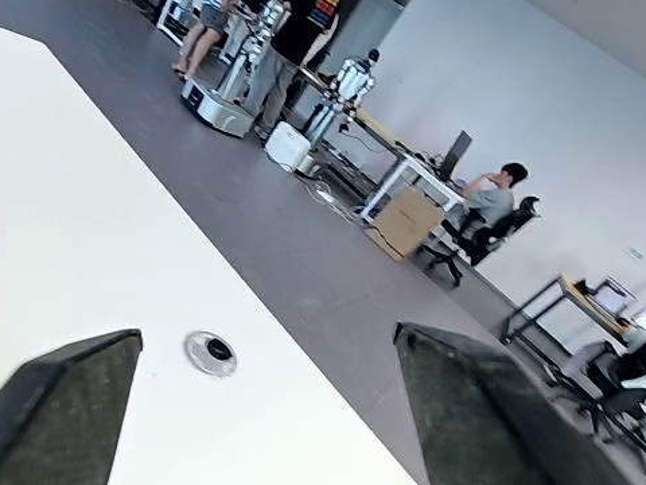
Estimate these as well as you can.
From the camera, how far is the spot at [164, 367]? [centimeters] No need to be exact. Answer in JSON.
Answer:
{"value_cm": 30}
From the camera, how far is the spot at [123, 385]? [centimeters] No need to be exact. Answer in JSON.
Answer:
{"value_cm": 9}
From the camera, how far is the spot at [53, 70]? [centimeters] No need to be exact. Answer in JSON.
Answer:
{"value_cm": 59}
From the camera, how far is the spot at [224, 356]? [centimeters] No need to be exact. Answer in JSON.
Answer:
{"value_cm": 34}
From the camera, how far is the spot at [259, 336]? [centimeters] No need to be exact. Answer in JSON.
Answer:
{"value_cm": 39}
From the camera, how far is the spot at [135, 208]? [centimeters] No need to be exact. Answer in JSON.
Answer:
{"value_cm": 44}
